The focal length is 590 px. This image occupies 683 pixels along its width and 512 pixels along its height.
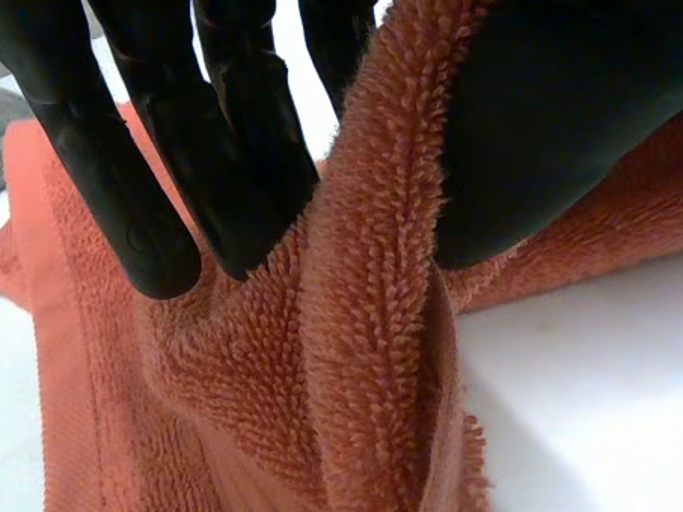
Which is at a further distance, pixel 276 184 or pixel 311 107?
pixel 311 107

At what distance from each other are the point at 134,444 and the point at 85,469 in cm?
1.4

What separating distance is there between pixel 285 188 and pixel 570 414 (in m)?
0.088

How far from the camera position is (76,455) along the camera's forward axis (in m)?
0.150

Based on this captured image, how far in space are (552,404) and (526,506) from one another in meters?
0.028

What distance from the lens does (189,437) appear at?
147 millimetres

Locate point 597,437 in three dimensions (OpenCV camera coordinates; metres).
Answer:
(0.060, 0.043, 0.139)

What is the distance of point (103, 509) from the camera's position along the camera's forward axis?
0.450ft

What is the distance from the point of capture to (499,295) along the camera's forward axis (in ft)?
0.560

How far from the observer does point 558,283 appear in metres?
0.171

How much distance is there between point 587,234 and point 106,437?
14.3cm

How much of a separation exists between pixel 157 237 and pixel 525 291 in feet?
0.346

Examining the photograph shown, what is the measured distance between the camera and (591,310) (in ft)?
0.540

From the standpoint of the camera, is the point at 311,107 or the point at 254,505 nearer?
the point at 254,505

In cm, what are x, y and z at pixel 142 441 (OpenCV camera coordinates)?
(-5.1, 4.8, 14.9)

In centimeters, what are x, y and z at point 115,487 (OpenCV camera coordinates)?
(-5.6, 5.7, 14.1)

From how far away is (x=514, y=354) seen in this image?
0.159 m

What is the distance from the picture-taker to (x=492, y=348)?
0.161 metres

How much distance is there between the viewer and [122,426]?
0.153m

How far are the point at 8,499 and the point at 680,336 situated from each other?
194 mm

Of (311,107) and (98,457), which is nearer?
(98,457)
